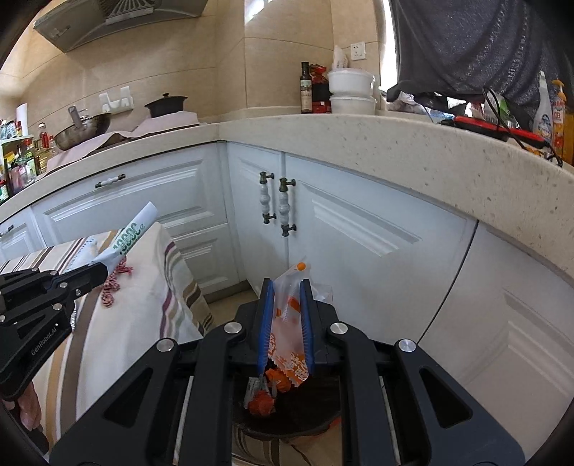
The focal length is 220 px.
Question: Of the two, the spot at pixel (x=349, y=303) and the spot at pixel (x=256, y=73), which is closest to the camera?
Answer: spot at pixel (x=349, y=303)

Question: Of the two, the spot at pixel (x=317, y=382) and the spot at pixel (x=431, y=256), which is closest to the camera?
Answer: spot at pixel (x=431, y=256)

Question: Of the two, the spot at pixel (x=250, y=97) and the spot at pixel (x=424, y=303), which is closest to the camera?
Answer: spot at pixel (x=424, y=303)

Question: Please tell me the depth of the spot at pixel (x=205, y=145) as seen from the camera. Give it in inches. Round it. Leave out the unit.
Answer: 27

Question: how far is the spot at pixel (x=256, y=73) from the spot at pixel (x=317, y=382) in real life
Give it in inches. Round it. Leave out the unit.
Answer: 39

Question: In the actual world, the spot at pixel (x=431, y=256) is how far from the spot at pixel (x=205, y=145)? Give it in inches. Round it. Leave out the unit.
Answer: 28

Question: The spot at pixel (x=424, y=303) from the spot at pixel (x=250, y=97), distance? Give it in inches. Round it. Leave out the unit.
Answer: 34

